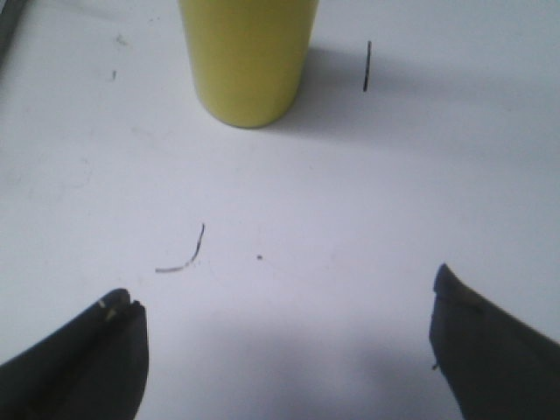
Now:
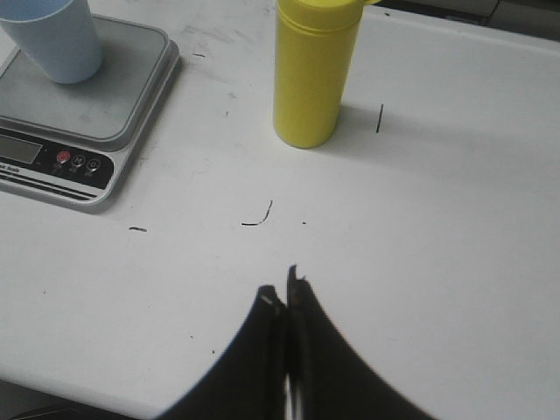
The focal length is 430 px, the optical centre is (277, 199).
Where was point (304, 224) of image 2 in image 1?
[259, 259]
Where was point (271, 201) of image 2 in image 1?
[203, 226]
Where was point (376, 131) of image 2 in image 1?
[364, 89]
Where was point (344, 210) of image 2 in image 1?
[323, 231]
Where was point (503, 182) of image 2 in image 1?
out of view
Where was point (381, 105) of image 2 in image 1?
[369, 43]
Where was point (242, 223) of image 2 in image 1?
[157, 269]
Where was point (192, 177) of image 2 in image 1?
[62, 196]
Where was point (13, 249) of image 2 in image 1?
out of view
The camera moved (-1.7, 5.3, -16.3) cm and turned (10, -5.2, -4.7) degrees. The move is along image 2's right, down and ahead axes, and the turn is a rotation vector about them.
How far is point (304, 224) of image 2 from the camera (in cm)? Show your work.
Same point in image 1: (259, 259)
Lens distortion: small
Without the rotation = (259, 259) rotated by (-10, 5.2, 4.7) degrees = (290, 338)
Parallax in y = 338 - 224 = 114 px
Pixels from centre = 338 - 199 = 139 px
Depth = (focal length * move down - pixels from centre * move ahead) / parallax = (430 * 5.3 - 139 * (-16.3)) / 114 = (2279 - (-2265.7)) / 114 = 4544.7 / 114 = 39.9 cm
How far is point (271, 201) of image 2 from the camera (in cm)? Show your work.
Same point in image 1: (203, 226)
Lens distortion: small
Without the rotation = (203, 226) rotated by (-10, 5.2, 4.7) degrees = (236, 297)
Parallax in y = 297 - 201 = 96 px
Pixels from centre = 297 - 199 = 98 px
Depth = (focal length * move down - pixels from centre * move ahead) / parallax = (430 * 5.3 - 98 * (-16.3)) / 96 = (2279 - (-1597.4)) / 96 = 3876.4 / 96 = 40.4 cm
